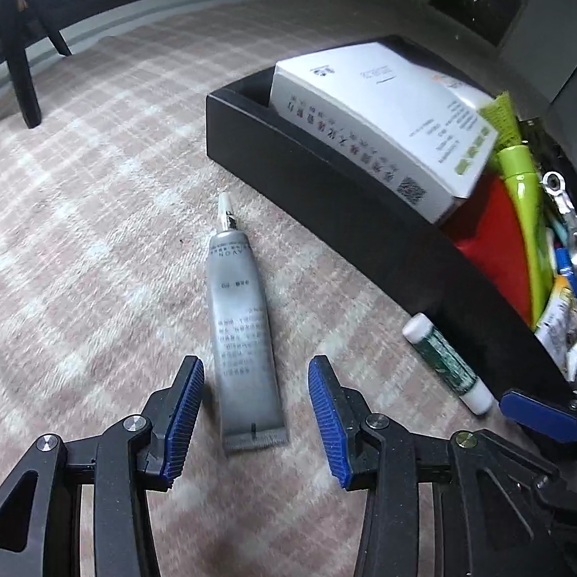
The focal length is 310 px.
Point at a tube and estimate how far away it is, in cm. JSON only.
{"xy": [251, 414], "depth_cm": 12.3}
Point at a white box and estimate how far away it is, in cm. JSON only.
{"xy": [362, 99], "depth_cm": 13.0}
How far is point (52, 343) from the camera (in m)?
0.12
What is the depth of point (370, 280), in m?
0.16
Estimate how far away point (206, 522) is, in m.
0.10
